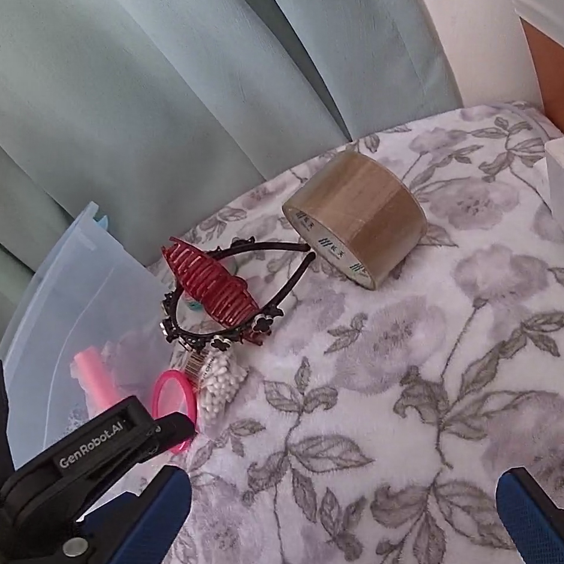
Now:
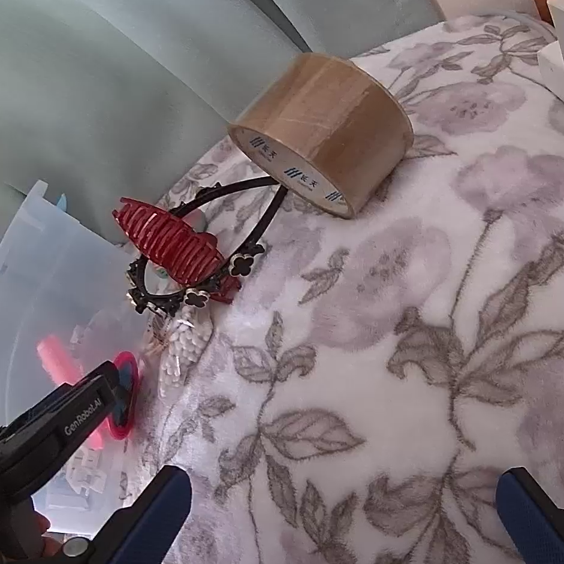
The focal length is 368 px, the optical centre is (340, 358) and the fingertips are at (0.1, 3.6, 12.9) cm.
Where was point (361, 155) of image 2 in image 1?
[386, 244]
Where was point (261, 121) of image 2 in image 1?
[312, 208]
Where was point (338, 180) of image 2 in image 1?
[366, 261]
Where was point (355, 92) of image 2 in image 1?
[386, 192]
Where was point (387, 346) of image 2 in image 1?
[394, 393]
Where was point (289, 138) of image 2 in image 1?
[333, 225]
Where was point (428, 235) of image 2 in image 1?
[430, 312]
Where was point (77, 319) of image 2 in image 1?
[110, 335]
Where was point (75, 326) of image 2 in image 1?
[107, 341]
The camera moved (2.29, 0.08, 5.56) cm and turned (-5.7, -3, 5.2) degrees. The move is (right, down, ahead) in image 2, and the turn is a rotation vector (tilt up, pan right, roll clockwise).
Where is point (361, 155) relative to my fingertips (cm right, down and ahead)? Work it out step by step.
In image 1: (386, 244)
Lens distortion: too large to triangulate
Depth ≈ 15.1 cm
Right of the camera ≈ 1.0 cm
Down from the camera ≈ -9.4 cm
From the fingertips = (right, down, depth) - fingertips = (1.0, -9.4, 15.1) - (0.1, 3.6, 12.9) = (0.9, -13.0, 2.2) cm
Would closing now pinch that exact spot? no
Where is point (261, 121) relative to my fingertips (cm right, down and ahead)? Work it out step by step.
In image 1: (312, 208)
Lens distortion: too large to triangulate
Depth ≈ 13.7 cm
Right of the camera ≈ -3.6 cm
Down from the camera ≈ -10.7 cm
From the fingertips = (right, down, depth) - fingertips = (-3.6, -10.7, 13.7) - (0.1, 3.6, 12.9) = (-3.7, -14.3, 0.8) cm
Would closing now pinch that exact spot? no
